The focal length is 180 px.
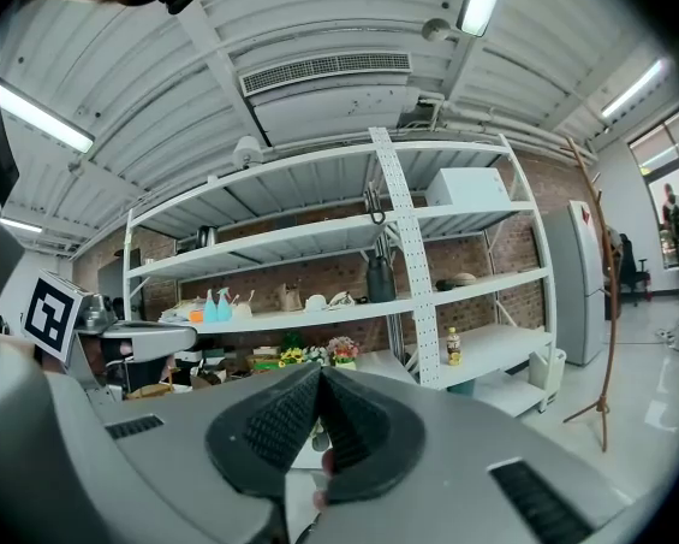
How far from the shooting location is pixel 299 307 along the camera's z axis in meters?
1.104

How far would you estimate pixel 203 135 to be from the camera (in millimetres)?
1337

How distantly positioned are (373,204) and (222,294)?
1.279m

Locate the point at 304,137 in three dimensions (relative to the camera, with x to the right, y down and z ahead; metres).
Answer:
(-0.303, -1.258, 1.467)

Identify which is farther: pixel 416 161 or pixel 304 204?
pixel 304 204

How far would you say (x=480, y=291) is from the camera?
31.15 inches

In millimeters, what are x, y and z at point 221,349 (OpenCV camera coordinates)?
(-892, 593, 1154)

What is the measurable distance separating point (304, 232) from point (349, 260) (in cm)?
70.1

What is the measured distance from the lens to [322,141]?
145.2 cm

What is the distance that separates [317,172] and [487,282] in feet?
3.765

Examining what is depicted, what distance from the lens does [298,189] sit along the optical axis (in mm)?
1201

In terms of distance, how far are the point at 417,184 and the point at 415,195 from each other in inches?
5.02

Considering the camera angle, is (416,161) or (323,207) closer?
(416,161)

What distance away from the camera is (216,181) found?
88.5 cm

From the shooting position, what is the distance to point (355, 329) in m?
1.425

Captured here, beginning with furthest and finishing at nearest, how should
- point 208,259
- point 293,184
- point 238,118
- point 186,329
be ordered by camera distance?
point 238,118
point 293,184
point 208,259
point 186,329

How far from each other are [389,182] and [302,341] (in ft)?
3.634

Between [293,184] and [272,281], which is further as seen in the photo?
[272,281]

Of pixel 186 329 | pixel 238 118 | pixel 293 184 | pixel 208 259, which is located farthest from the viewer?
pixel 238 118

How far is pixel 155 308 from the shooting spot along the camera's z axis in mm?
1497

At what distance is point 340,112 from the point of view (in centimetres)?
125.0

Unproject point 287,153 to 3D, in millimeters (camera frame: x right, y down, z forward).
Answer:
(-486, -1168, 1565)

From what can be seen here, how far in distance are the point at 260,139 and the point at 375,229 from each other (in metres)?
1.509
